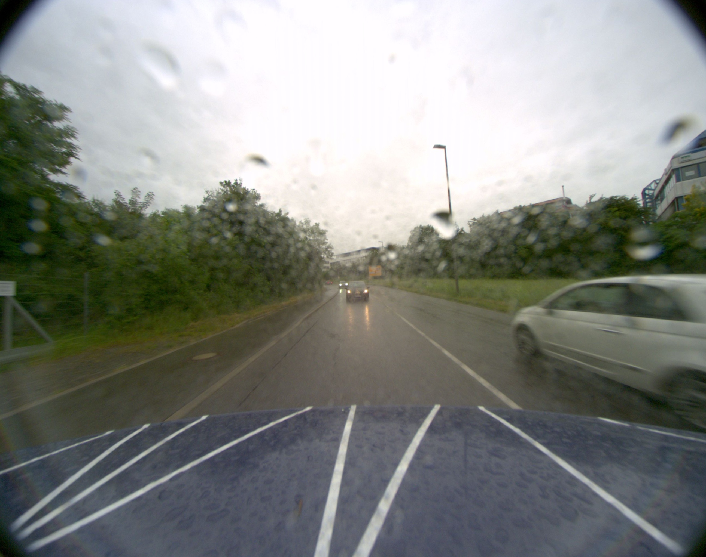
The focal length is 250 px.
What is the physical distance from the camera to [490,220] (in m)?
35.1

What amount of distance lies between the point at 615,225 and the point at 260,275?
1284 inches

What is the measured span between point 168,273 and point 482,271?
1460 inches

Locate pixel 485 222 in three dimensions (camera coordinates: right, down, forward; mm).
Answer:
(18421, -8257, 34904)

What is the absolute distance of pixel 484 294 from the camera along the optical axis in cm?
1364

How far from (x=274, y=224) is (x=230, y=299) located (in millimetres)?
8807

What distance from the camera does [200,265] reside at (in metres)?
10.1

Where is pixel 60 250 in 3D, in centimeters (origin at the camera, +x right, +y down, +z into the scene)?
(-1245, -129, 1051)

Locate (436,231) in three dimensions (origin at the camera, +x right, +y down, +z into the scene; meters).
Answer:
(21.81, -13.31, 66.09)

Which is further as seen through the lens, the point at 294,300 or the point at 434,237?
the point at 434,237

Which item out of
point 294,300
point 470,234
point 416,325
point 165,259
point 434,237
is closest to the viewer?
point 416,325

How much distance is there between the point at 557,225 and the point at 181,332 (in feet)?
122

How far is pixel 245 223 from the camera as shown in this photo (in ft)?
50.8

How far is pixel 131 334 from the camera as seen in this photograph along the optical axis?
7.44 m

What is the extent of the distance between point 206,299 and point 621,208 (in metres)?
37.2

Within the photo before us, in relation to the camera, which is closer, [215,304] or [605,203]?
[215,304]

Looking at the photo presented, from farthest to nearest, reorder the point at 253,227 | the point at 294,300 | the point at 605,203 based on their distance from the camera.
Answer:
the point at 605,203 → the point at 294,300 → the point at 253,227

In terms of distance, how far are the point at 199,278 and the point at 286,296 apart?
10.0 meters

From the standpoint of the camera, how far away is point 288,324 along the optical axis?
9256 millimetres

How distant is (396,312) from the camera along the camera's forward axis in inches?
482

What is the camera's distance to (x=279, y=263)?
18210 millimetres

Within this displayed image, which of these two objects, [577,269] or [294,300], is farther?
[577,269]

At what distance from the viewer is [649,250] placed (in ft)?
70.0
